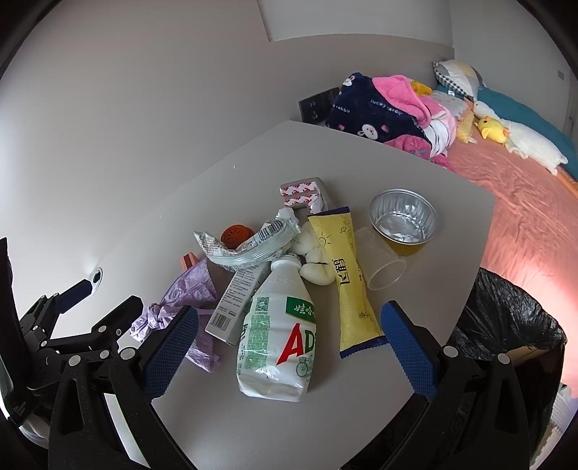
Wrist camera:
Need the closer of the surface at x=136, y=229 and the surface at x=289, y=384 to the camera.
surface at x=289, y=384

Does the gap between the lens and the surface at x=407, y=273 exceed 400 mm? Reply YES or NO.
NO.

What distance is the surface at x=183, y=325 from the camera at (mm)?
88

